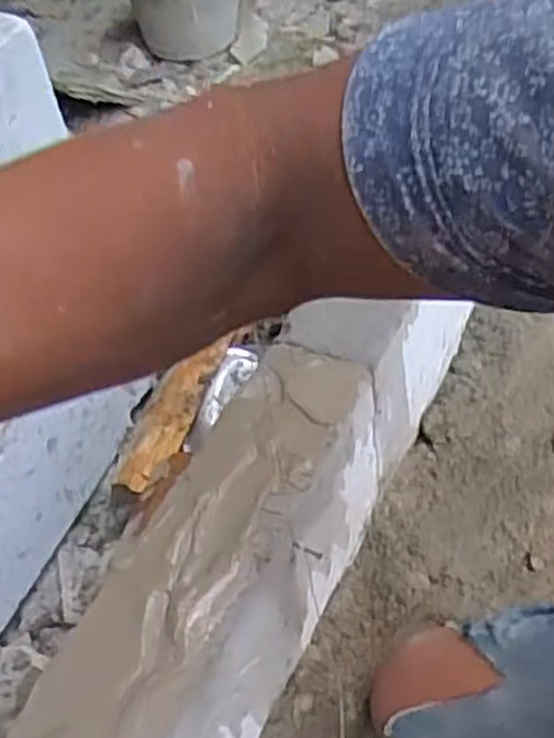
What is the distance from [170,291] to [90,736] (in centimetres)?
37.3

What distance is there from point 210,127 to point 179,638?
390 millimetres

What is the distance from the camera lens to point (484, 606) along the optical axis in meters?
0.81

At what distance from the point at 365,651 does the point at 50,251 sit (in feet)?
2.01

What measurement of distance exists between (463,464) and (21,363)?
720 mm

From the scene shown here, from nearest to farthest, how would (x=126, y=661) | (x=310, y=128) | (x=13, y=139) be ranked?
(x=310, y=128) → (x=126, y=661) → (x=13, y=139)

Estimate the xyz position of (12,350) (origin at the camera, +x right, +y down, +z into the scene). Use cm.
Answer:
(-8.1, -0.5, 25.9)

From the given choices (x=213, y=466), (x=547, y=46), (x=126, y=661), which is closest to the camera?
(x=547, y=46)

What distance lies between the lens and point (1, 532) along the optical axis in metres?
0.79

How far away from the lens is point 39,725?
1.736ft

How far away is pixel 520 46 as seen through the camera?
226 millimetres

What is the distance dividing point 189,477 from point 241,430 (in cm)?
6.1

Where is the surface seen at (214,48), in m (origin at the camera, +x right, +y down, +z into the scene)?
(-0.116, -0.580, 1.596)

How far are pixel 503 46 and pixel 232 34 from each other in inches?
58.26

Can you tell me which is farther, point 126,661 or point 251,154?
point 126,661

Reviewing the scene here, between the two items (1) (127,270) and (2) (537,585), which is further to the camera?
(2) (537,585)

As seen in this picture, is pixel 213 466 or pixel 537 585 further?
pixel 537 585

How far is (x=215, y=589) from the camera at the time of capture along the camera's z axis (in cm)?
57.9

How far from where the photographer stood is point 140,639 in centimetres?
57.0

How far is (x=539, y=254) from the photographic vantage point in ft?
0.75

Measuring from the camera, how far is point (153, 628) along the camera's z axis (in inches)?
22.42

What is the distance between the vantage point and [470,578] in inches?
32.75

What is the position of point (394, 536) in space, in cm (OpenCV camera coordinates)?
(11.8, 17.1, 85.4)
